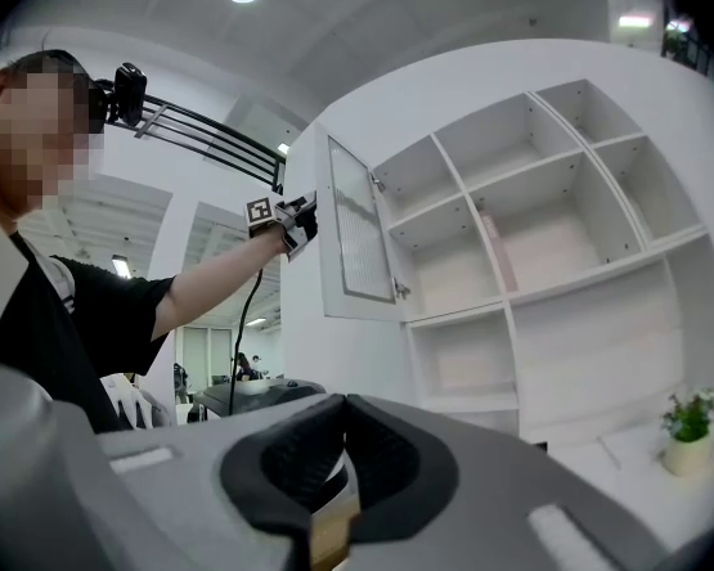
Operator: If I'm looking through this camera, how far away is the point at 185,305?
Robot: ~29.6 cm.
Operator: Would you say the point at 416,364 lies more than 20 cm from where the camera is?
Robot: Yep.
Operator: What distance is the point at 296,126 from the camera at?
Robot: ~285.5 cm.
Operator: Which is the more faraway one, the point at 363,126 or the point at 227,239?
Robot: The point at 227,239.
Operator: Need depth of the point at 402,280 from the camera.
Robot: ~62.5 cm.
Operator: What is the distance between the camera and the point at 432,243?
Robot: ~78.5 cm.
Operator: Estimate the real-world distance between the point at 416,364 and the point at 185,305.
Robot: ~59.2 cm.
